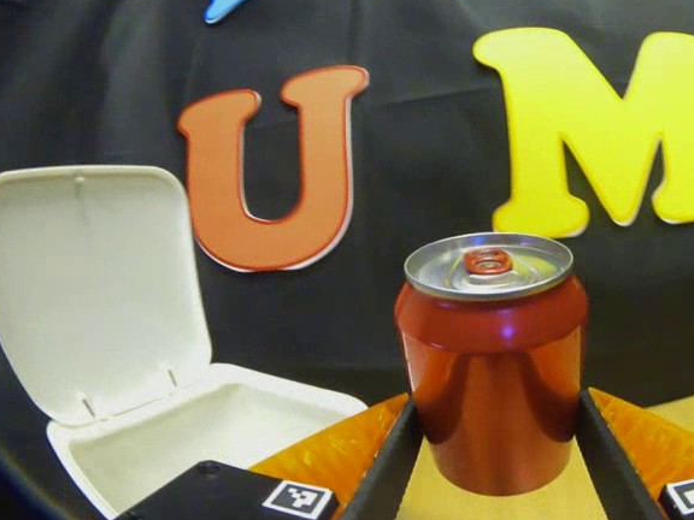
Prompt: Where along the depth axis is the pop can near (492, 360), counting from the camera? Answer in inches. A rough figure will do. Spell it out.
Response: four inches

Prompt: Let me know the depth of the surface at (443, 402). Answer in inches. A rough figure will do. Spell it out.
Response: four inches

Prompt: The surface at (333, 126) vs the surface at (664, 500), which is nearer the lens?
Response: the surface at (664, 500)

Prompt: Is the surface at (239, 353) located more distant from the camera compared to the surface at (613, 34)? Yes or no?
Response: yes

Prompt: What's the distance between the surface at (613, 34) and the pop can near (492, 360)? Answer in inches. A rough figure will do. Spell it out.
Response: twenty inches

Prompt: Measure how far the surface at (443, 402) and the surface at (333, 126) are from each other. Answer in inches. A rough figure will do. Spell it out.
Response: seventeen inches

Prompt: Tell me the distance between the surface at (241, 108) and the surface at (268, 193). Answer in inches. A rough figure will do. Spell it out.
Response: six inches

